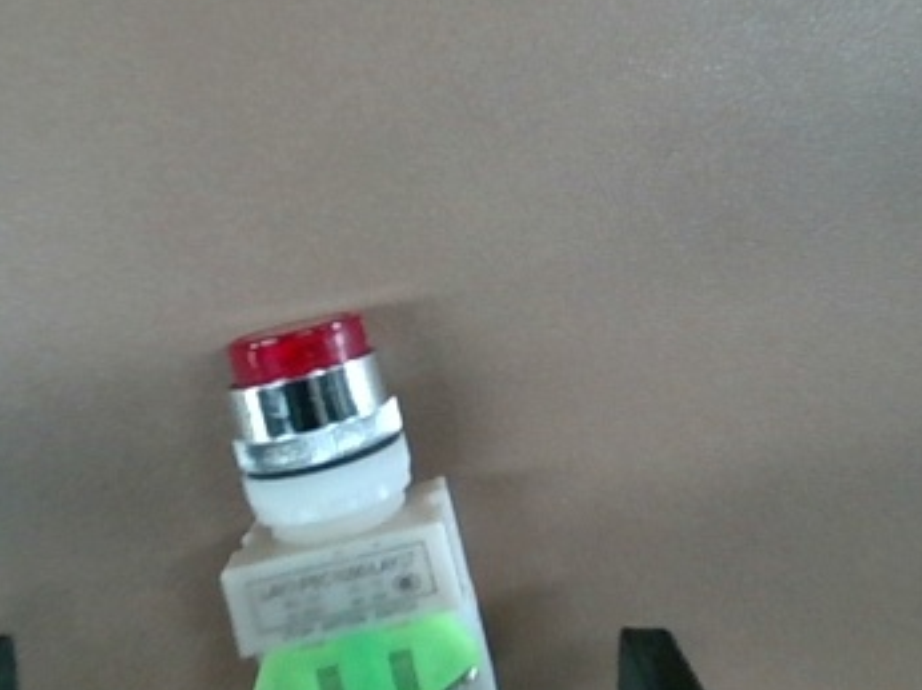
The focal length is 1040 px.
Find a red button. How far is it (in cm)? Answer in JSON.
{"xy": [278, 355], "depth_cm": 16.5}
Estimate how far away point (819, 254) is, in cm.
18.0
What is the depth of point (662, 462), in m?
0.183
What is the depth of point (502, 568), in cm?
18.6
